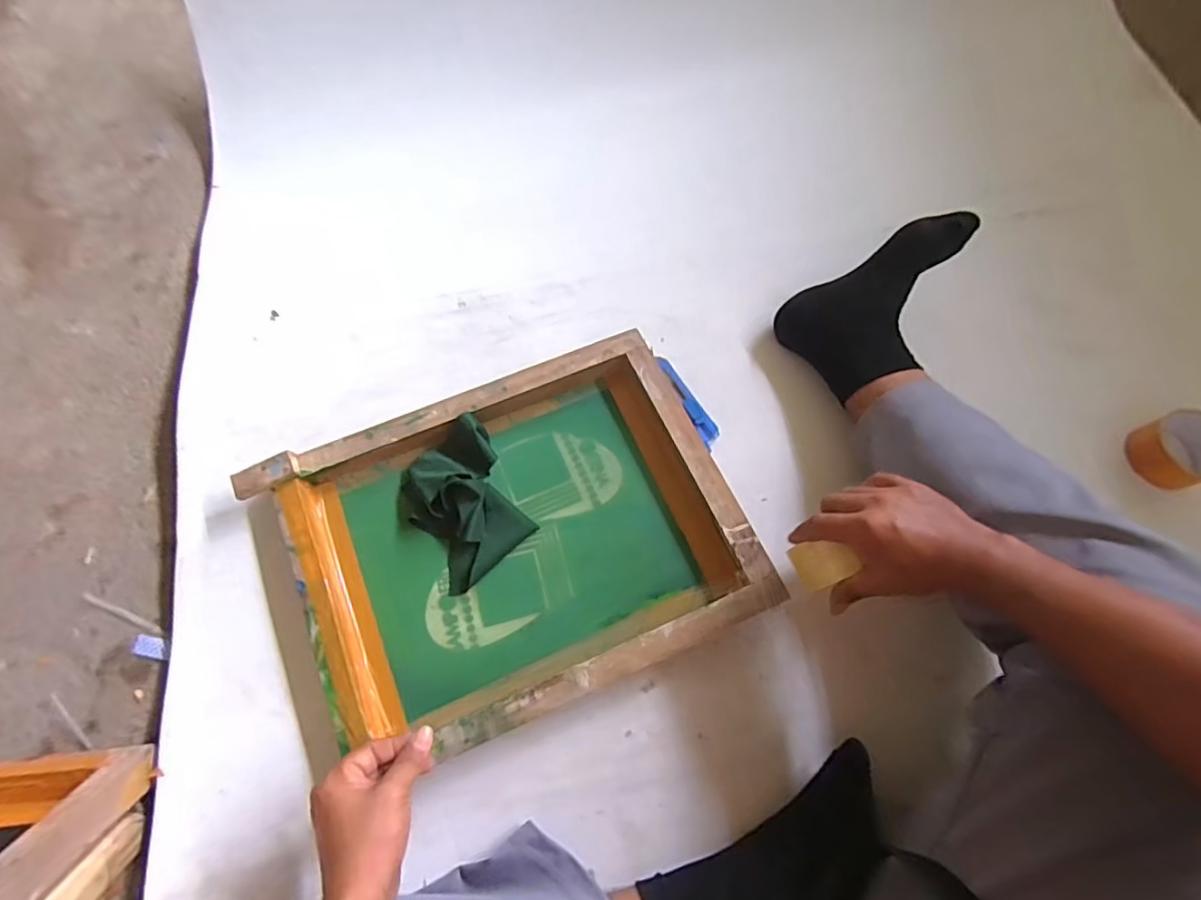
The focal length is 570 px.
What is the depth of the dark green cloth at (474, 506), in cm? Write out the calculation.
Edges: (423, 452), (499, 563)
True size ~ 15.0 cm
Apparent size = sqrt((499 - 423)**2 + (563 - 452)**2) = 135 px
Depth = focal length * true size / apparent size = 570 * 15.0 / 135 = 63.3 cm
